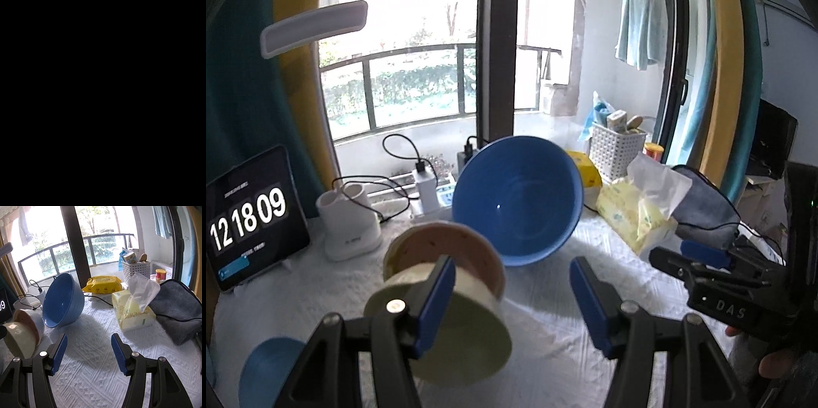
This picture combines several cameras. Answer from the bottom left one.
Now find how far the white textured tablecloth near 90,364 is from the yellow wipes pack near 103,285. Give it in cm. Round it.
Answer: about 26 cm
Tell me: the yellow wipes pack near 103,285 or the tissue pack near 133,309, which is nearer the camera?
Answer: the tissue pack
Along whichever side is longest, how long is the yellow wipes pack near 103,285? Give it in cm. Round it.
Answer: about 13 cm
